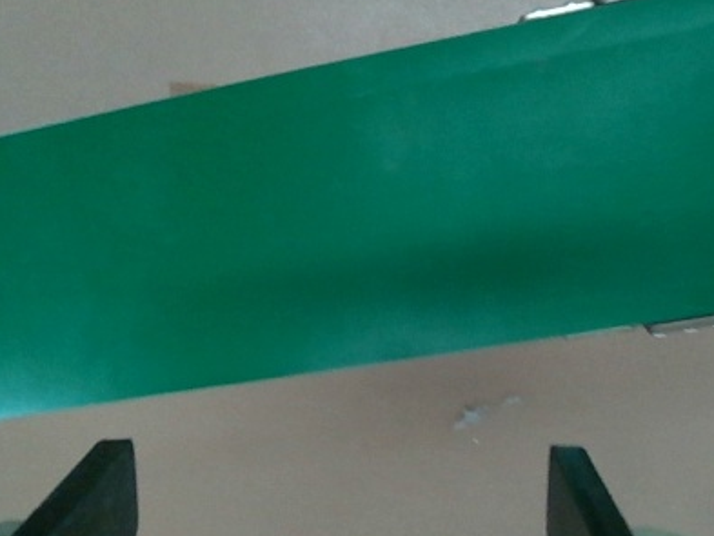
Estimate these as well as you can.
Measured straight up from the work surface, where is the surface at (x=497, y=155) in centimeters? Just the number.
7.2

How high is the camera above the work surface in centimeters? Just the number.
40.3

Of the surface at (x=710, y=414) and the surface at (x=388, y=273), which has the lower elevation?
surface at (x=710, y=414)

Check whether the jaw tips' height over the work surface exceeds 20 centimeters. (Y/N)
Y

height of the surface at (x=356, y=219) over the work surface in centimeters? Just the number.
7.3

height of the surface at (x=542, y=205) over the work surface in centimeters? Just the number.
7.2

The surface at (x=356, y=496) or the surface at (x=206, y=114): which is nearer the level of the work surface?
surface at (x=356, y=496)

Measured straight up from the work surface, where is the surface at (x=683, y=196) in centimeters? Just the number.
7.0

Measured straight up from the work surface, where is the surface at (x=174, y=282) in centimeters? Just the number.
7.4

